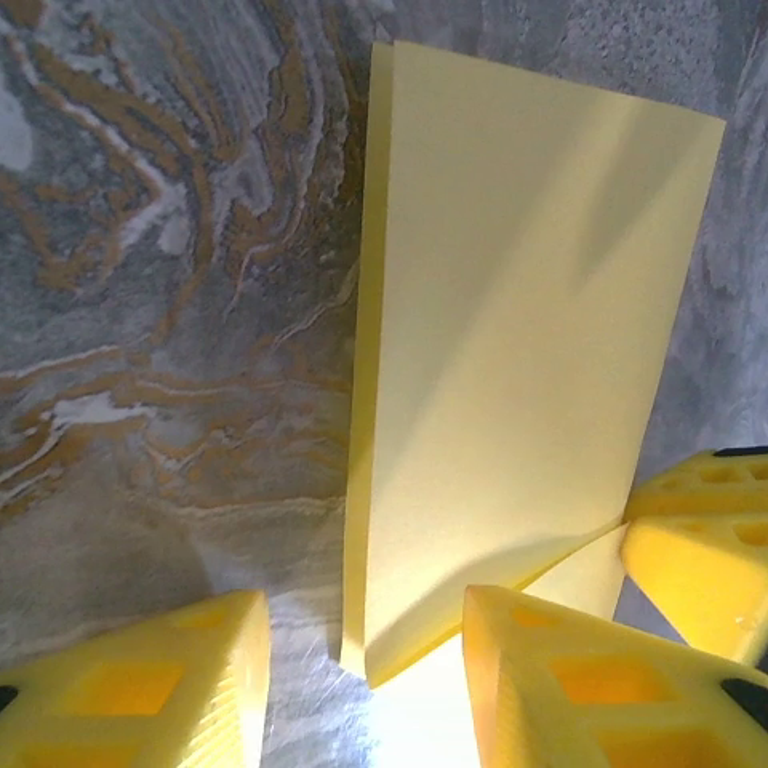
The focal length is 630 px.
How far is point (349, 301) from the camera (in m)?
0.092
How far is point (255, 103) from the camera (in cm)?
7.4
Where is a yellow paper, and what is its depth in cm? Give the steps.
Pixel: (532, 200)
Endpoints: (410, 663), (550, 79)
Apparent size = √((550 − 410)² + (663 − 79)²) = 601 px
Real size ≈ 10.5 cm
Distance = focal length × real size / apparent size = 630 × 10.5 / 601 = 11.0 cm
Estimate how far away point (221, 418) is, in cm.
8.3
